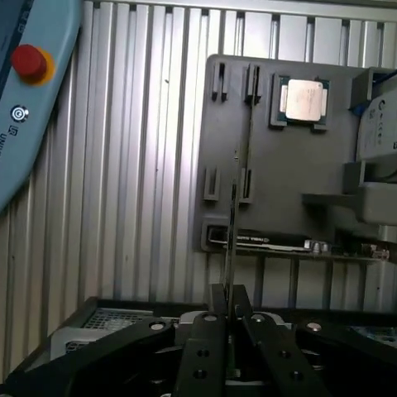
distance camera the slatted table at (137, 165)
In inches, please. That's 14.3 in.
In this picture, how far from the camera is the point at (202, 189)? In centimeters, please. Around 35.8 cm.
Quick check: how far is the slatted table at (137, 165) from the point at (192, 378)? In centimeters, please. My estimate is 30.8 cm.
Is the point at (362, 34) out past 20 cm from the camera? yes
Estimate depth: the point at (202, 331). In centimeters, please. 10.2 cm from the camera.
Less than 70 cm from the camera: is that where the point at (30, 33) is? yes
